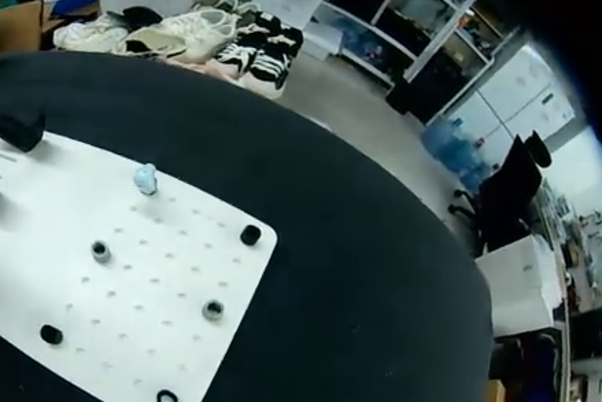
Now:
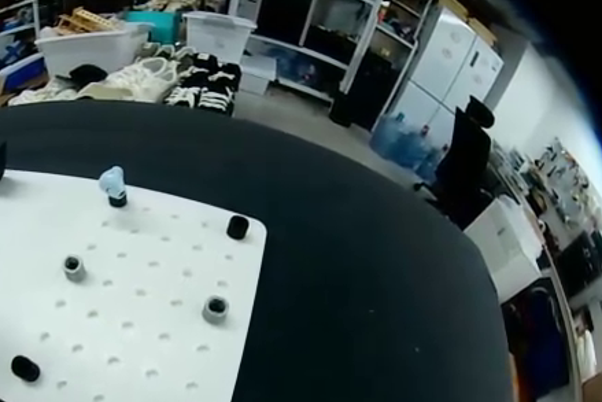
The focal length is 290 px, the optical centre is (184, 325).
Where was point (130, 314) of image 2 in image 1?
[143, 299]
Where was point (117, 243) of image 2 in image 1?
[141, 230]
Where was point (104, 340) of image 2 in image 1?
[118, 319]
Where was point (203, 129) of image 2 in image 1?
[245, 115]
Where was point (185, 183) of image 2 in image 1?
[214, 175]
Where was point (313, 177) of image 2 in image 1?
[340, 187]
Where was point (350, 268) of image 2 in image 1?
[347, 287]
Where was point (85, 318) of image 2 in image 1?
[105, 297]
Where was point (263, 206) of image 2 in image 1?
[282, 212]
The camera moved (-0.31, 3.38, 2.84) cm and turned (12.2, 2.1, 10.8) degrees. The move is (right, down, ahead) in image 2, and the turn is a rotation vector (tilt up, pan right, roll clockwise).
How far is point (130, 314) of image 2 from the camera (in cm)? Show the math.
Same point in image 1: (143, 299)
Lens distortion: small
Without the rotation = (143, 299) rotated by (-12.2, -2.1, -10.8) degrees = (133, 370)
Disparity in y = 370 − 314 = 56 px
Pixels from centre = 370 − 325 = 45 px
Depth = (focal length × move down − pixels from centre × move ahead) ÷ disparity = (290 × 3.38 − 45 × 2.84) ÷ 56 = (980.2 − 127.8) ÷ 56 = 852.4 ÷ 56 = 15.2 cm
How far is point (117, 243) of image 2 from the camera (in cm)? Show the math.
Same point in image 1: (141, 230)
Lens distortion: small
Without the rotation = (141, 230) rotated by (-12.2, -2.1, -10.8) degrees = (121, 304)
Disparity in y = 304 − 243 = 61 px
Pixels from centre = 304 − 325 = -21 px
Depth = (focal length × move down − pixels from centre × move ahead) ÷ disparity = (290 × 3.38 − (-21) × 2.84) ÷ 61 = (980.2 − (-59.64)) ÷ 61 = 1039.84 ÷ 61 = 17.0 cm
